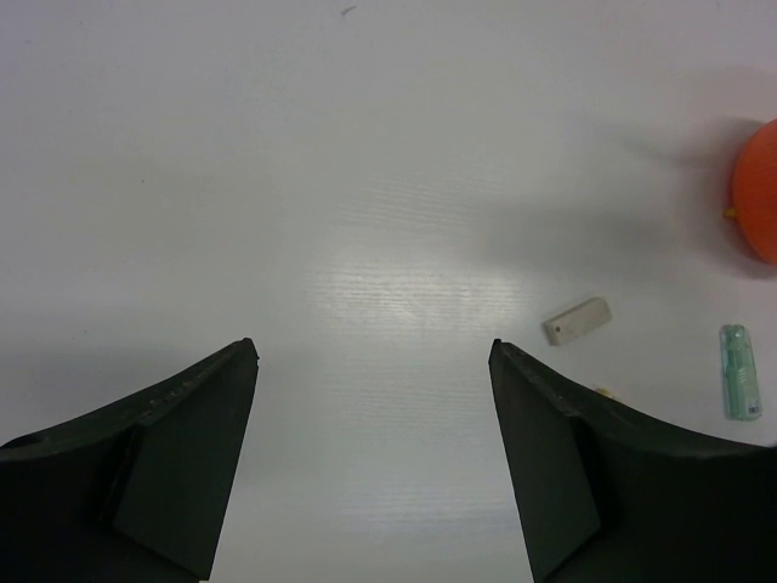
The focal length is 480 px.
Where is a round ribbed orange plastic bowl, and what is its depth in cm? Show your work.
Position in the image: (754, 185)
Edges: (754, 134), (754, 250)
Apparent size = 250 − 134 = 116 px
Actual size ≈ 10.4 cm
Distance = focal length × actual size ÷ apparent size = 480 × 10.4 ÷ 116 = 43.0 cm
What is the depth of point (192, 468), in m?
0.10
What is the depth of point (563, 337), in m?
0.37
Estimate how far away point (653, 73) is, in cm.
42.2
